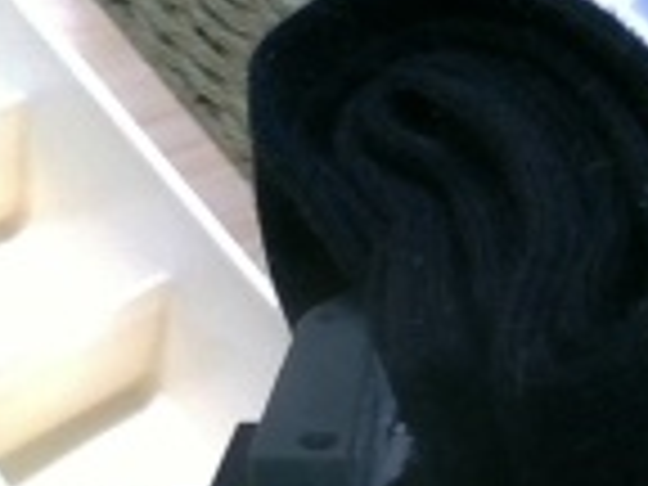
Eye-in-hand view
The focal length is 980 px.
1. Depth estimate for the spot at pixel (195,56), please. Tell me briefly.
Approximately 12.5 inches.
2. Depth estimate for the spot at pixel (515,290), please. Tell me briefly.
Approximately 2.9 inches.
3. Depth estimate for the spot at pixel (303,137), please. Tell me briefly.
Approximately 3.6 inches.
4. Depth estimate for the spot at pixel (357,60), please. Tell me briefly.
Approximately 3.7 inches.
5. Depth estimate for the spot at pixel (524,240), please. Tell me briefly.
Approximately 3.0 inches.
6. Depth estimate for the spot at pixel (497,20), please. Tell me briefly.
Approximately 3.5 inches.
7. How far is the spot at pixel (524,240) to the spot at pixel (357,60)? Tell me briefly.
Just about 1.0 inches.
